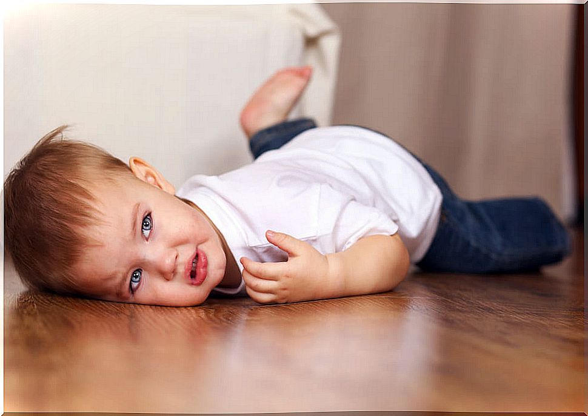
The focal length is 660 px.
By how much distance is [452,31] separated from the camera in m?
2.30

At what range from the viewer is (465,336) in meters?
0.57

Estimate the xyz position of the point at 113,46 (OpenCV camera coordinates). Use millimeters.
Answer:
(-355, -317, 1303)

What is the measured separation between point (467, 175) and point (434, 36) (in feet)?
1.74

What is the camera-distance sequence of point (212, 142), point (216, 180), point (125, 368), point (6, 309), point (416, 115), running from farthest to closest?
1. point (416, 115)
2. point (212, 142)
3. point (216, 180)
4. point (6, 309)
5. point (125, 368)

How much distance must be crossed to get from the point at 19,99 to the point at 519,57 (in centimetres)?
187

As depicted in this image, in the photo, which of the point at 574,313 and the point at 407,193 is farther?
the point at 407,193

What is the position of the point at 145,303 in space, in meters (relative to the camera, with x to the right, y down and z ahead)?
(-0.17, 0.11, 0.75)

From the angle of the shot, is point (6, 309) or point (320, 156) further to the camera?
point (320, 156)

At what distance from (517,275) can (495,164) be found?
1.37 meters

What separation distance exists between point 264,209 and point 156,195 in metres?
0.14

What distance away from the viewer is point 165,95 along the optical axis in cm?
134

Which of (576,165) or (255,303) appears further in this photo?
(576,165)

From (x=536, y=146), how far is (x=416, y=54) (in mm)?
670

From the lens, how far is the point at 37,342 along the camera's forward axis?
0.53 meters

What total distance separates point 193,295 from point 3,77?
69 cm

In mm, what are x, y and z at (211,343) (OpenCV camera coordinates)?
(-67, 110, 539)

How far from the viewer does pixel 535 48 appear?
2.49 meters

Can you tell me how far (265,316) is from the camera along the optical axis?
0.67 meters

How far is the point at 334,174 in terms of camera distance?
99 cm

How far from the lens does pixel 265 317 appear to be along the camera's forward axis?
66 cm

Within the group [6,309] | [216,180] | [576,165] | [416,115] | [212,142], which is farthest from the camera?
[576,165]

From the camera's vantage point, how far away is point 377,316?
0.66 m
